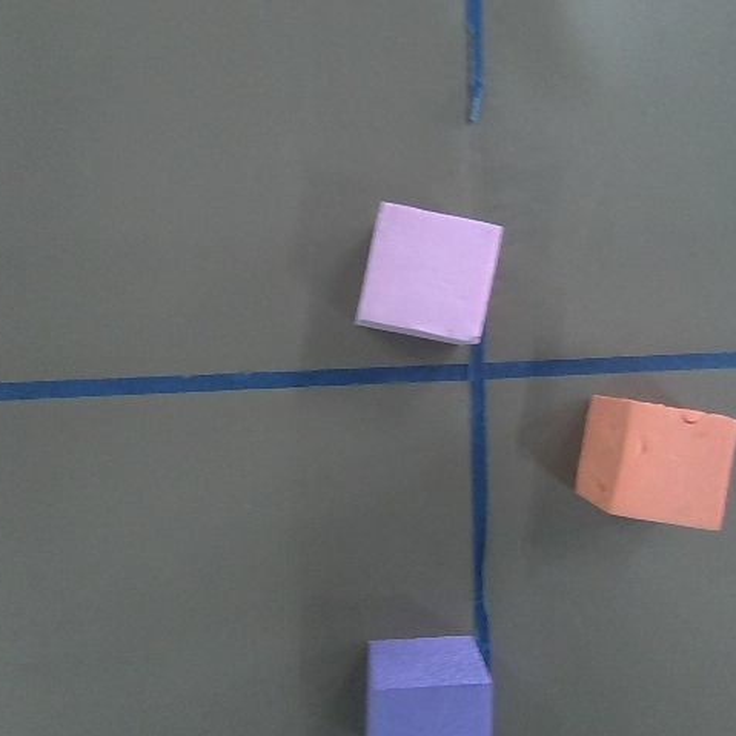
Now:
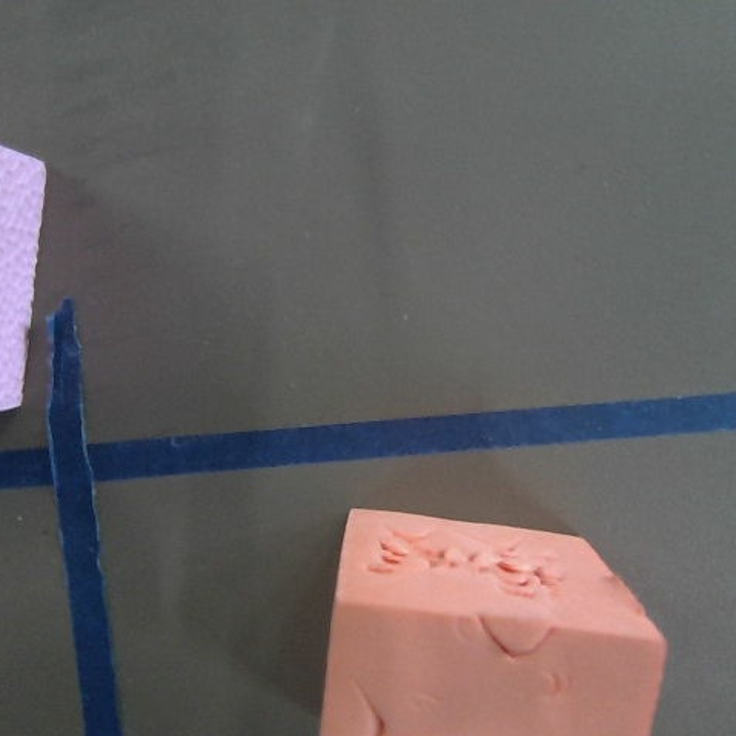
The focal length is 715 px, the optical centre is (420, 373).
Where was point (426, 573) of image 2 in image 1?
[648, 404]
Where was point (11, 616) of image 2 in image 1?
[446, 437]
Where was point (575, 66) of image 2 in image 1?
[690, 212]
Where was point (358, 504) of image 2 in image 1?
[596, 393]
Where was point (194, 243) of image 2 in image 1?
[533, 279]
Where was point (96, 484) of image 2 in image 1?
[486, 380]
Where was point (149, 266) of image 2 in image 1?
[514, 287]
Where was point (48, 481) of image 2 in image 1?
[466, 378]
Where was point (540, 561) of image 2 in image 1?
[681, 411]
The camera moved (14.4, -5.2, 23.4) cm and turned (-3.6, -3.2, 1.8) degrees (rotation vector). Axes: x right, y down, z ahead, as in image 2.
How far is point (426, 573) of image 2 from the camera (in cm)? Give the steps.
Match in image 1: (648, 404)
Lens distortion: small
Without the rotation = (648, 404) rotated by (3.6, 3.2, -1.8) degrees = (693, 351)
Shift in x = 693 - 426 = 267 px
Pixels from centre = 693 - 420 = 273 px
Depth = (focal length × move right - pixels from centre × move ahead) / shift = (715 × 14.4 - 273 × 23.4) / 267 = (10296 - 6388.2) / 267 = 3907.8 / 267 = 14.6 cm
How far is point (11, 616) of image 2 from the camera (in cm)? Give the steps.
Match in image 1: (446, 437)
Lens distortion: small
Without the rotation = (446, 437) rotated by (3.6, 3.2, -1.8) degrees = (487, 391)
Shift in x = 487 - 11 = 476 px
Pixels from centre = 487 - 420 = 67 px
Depth = (focal length × move right - pixels from centre × move ahead) / shift = (715 × 14.4 - 67 × 23.4) / 476 = (10296 - 1567.8) / 476 = 8728.2 / 476 = 18.3 cm
